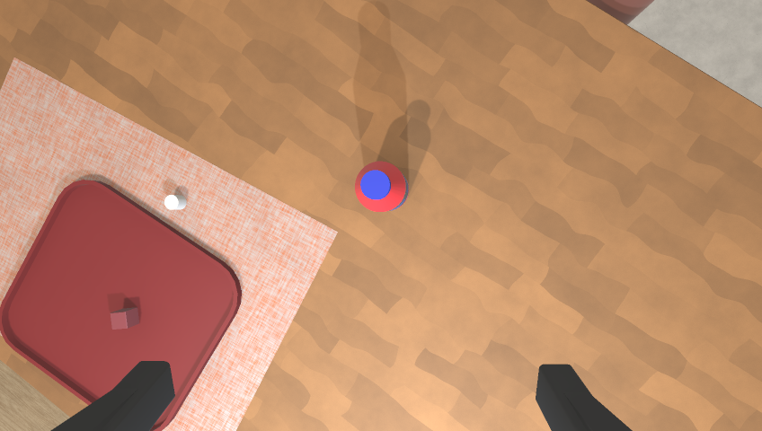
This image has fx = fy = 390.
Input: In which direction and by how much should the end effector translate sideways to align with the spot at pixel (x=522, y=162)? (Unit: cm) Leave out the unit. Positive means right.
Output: 18
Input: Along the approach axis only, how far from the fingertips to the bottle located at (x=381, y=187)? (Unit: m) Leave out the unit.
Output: 0.29
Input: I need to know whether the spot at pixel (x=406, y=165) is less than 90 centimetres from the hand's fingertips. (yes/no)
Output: Yes.
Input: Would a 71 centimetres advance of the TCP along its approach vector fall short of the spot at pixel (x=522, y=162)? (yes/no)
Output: No.
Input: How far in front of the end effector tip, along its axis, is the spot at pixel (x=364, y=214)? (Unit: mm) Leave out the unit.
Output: 415
